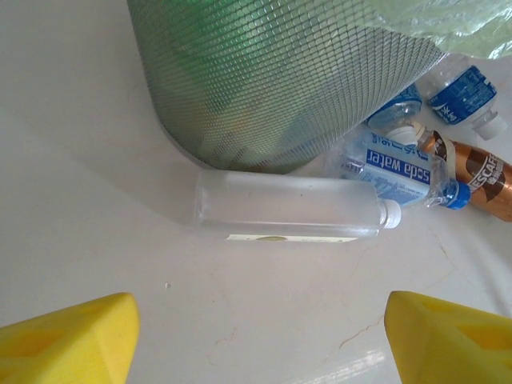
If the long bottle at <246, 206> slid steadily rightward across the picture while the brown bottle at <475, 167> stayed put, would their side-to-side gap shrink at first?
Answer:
Yes
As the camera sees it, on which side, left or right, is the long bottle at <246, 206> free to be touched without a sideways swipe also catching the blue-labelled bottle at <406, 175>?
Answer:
Left
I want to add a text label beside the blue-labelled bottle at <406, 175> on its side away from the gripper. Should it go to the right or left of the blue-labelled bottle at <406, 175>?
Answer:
Right
